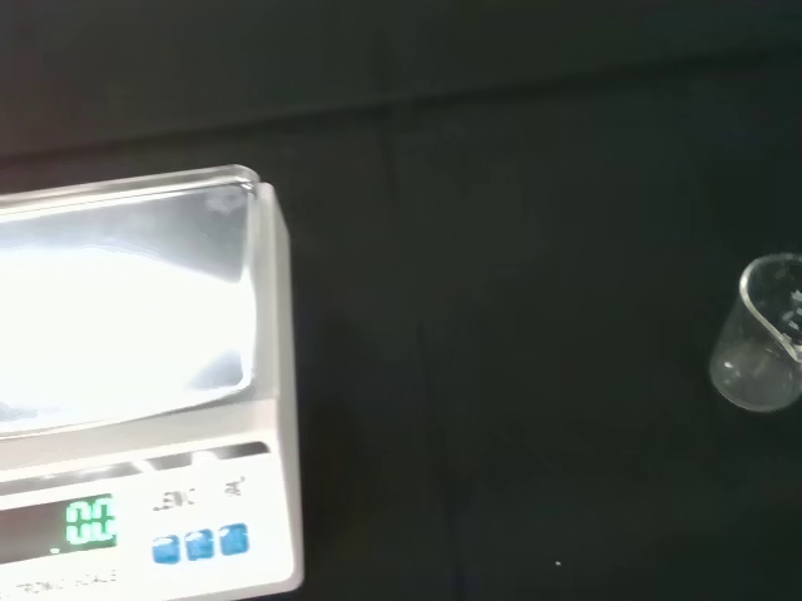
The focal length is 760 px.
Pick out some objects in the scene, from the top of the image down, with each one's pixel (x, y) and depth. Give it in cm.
1. clear glass beaker: [756, 363]; 39.4 cm
2. white electronic scale: [149, 451]; 37.2 cm

